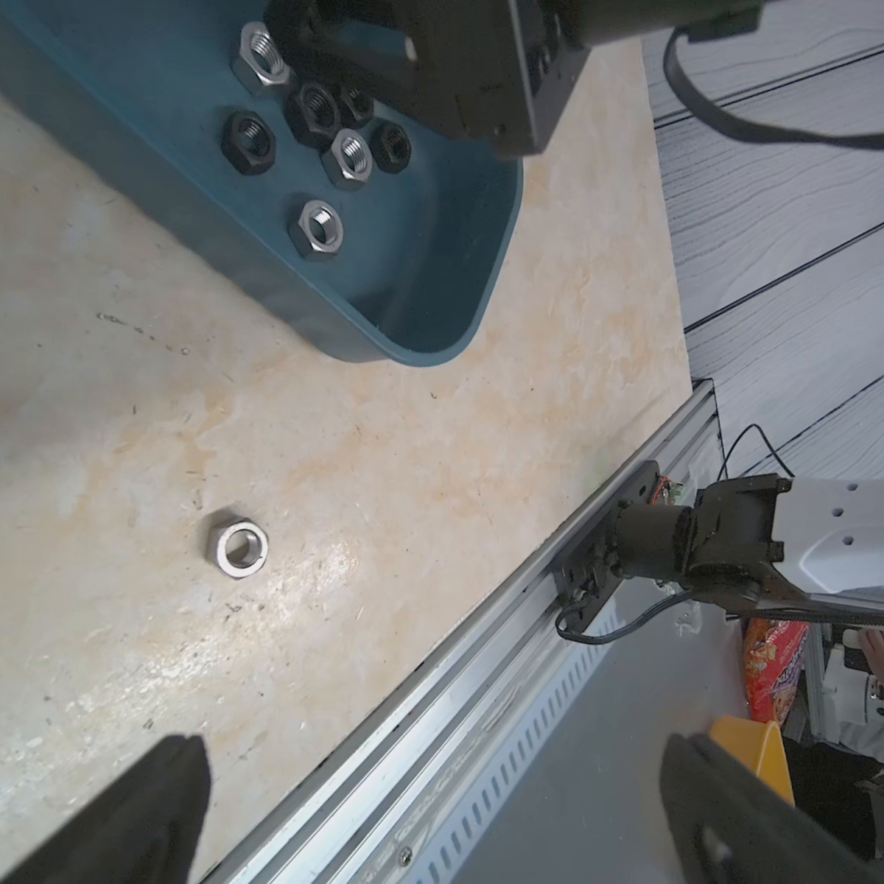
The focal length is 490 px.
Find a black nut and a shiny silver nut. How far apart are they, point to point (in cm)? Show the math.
Black nut: pixel (249, 142), depth ≈ 22.8 cm
Shiny silver nut: pixel (347, 160), depth ≈ 26.5 cm
Offset across the image ≈ 4.2 cm
Depth offset = 26.5 - 22.8 = 3.7 cm
Straight-line distance = √(offset across the image² + depth offset²) = √(4.2² + 3.7²) = 5.6 cm
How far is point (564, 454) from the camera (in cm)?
42.4
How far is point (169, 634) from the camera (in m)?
0.212
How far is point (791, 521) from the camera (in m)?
0.332
